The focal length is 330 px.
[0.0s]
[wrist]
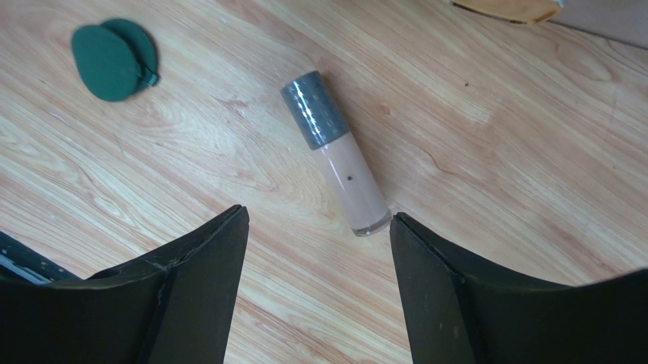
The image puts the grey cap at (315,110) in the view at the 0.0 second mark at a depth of 213 mm.
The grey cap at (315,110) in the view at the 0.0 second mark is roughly 29 mm across.
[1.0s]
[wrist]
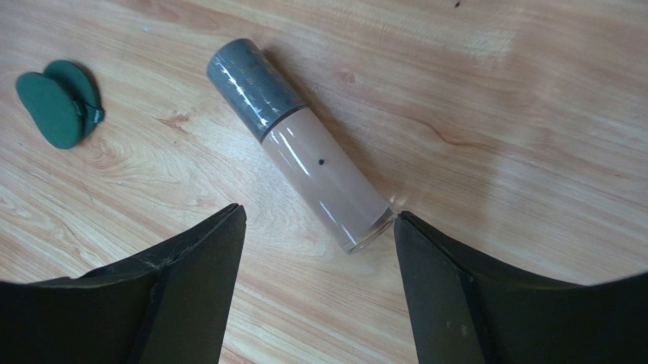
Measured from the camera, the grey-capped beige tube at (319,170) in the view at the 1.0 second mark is 153 mm away.
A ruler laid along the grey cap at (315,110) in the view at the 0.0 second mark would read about 46 mm.
